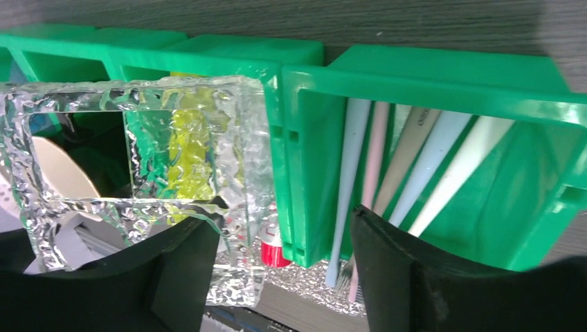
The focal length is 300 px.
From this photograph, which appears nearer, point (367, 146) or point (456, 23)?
point (456, 23)

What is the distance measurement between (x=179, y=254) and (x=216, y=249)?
0.148 ft

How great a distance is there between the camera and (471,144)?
166 mm

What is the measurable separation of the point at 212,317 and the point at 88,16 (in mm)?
579

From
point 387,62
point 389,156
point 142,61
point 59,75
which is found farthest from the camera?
point 59,75

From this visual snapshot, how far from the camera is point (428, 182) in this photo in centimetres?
18.7

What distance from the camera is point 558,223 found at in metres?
0.116

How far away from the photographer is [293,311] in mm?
443

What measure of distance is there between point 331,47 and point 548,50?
113 mm

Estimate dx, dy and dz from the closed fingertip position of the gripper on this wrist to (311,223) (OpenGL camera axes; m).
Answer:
(0.017, -0.016, -0.039)

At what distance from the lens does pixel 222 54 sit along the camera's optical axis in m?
0.154

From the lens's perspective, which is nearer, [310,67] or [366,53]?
[310,67]

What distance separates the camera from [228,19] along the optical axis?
0.218 meters

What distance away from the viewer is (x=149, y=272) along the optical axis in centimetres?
7.1

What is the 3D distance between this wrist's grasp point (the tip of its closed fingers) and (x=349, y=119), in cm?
7.8

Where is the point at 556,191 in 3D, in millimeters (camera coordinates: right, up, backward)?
(99, -8, -110)

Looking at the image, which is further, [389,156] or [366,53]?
[389,156]

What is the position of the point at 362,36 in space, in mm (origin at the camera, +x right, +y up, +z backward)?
(44, 82, -182)

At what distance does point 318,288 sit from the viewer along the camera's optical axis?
0.371 m

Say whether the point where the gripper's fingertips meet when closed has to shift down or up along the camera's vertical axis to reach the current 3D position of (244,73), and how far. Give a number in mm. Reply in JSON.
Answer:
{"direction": "up", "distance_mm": 63}

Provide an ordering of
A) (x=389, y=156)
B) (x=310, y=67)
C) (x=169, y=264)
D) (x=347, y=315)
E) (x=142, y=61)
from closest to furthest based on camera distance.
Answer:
(x=169, y=264) < (x=310, y=67) < (x=142, y=61) < (x=389, y=156) < (x=347, y=315)

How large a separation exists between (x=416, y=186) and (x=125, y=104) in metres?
0.164

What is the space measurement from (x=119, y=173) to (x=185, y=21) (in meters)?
0.133

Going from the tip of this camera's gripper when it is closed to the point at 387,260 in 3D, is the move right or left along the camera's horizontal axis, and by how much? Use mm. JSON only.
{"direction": "right", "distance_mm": 32}

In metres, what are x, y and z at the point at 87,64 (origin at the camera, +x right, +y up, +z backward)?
(-0.179, 0.093, -0.263)

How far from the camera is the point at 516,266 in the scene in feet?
0.445
